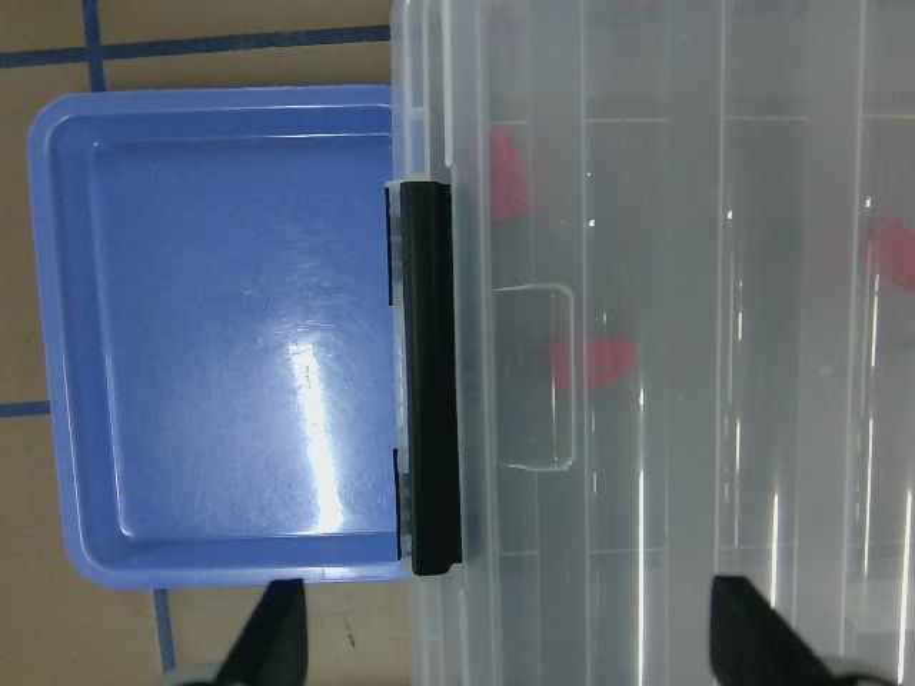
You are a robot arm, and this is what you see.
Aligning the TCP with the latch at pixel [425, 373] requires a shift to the left.
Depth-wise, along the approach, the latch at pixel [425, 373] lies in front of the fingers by 139 mm.
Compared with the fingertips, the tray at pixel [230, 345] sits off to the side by 174 mm left.
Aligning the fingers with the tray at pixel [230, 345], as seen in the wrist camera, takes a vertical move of 26 mm up.
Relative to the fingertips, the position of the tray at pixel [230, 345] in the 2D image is higher.
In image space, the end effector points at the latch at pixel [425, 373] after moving up.
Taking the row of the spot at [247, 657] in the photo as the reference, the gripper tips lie above it.
